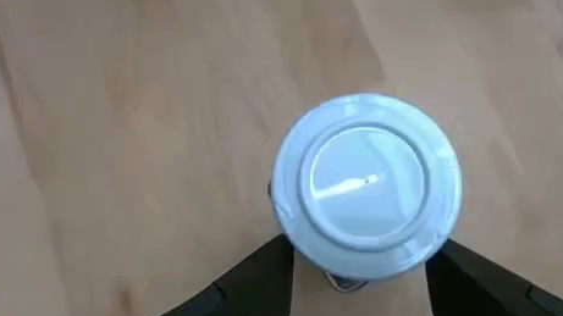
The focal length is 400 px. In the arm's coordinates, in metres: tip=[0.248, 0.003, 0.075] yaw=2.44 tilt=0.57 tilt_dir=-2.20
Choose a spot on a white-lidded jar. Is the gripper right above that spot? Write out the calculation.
White-lidded jar: at (366, 178)
Where the gripper would land: (359, 248)
Gap right in the picture ≈ 0.001 m
Gap up in the picture ≈ 0.016 m
Picture right, in the arm's axes = (cos(yaw), sin(yaw)) = (cos(2.44), sin(2.44)) = (-0.764, 0.645)
Picture up, in the arm's axes = (-sin(yaw), cos(yaw)) = (-0.645, -0.764)
Move = gap right * picture right + gap up * picture up = 0.001 * (-0.764, 0.645) + 0.016 * (-0.645, -0.764) = (-0.011, -0.012) m
Goal = tip + move = (0.248, 0.003) + (-0.011, -0.012) = (0.237, -0.009) m
Length of the move = sqrt((-0.011)^2 + (-0.012)^2) = 0.016 m
Lined up (within 0.02 m)? 0.016 < 0.02, so yes
